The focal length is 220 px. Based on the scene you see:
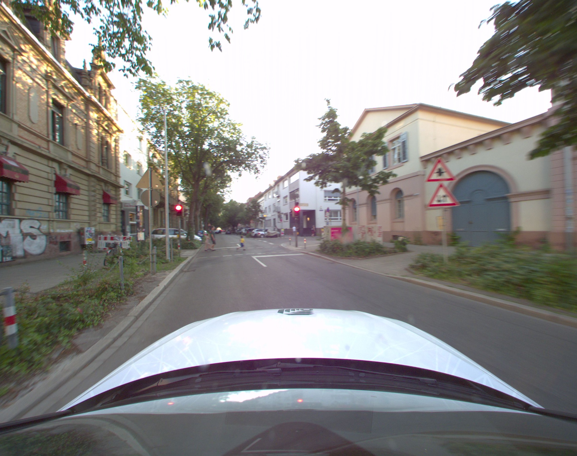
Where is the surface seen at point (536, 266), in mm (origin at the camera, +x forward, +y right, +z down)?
(4230, 4783, 776)

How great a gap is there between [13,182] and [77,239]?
466cm

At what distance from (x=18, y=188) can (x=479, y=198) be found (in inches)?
839

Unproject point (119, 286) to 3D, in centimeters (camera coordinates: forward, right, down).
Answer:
(472, -378, 130)

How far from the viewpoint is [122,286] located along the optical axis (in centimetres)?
474

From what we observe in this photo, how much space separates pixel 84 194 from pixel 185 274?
452 inches

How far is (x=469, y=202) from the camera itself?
1152cm

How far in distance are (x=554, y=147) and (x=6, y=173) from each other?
17.3 meters

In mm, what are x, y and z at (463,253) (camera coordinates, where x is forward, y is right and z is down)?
(6642, 5254, 817)

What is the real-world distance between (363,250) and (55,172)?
1649cm

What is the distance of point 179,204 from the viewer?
47.4ft

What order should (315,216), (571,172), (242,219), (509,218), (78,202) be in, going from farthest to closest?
(242,219)
(315,216)
(78,202)
(509,218)
(571,172)

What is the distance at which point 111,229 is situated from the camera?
17.0m

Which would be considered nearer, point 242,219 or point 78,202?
point 78,202

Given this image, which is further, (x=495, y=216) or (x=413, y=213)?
(x=413, y=213)

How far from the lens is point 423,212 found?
13.5 metres

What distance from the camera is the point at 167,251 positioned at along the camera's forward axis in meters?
10.9

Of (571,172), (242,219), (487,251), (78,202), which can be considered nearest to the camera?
(487,251)

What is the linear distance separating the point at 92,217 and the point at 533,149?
21.1 m

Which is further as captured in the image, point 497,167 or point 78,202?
point 78,202

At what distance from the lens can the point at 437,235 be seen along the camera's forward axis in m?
13.0

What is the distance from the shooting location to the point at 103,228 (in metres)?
15.8

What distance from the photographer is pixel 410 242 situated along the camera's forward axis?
14.3 m
